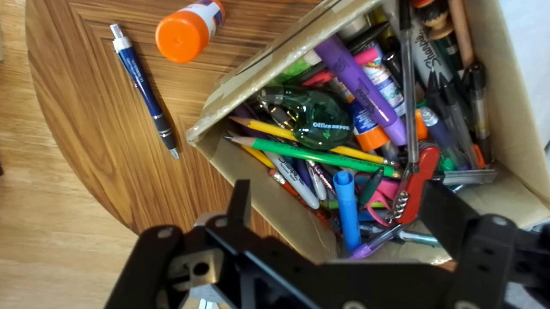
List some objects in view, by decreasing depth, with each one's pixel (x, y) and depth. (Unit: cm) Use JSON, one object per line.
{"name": "cardboard box", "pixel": [520, 193], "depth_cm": 28.2}
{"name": "yellow pencil", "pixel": [257, 153], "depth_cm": 28.0}
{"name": "blue marker", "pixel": [343, 180], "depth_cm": 27.6}
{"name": "blue pen", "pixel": [123, 46], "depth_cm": 27.6}
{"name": "black pen", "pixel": [465, 141], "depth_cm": 27.0}
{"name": "green pencil", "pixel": [258, 143], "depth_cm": 25.6}
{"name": "yellow pencil", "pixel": [251, 123], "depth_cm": 25.1}
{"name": "green correction tape dispenser", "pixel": [324, 121], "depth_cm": 24.9}
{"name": "black pen", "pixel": [475, 76], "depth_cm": 23.0}
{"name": "black pen", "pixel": [405, 25], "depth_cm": 22.7}
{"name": "purple highlighter", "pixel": [332, 51], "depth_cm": 22.3}
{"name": "orange glue stick", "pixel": [180, 36], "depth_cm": 18.4}

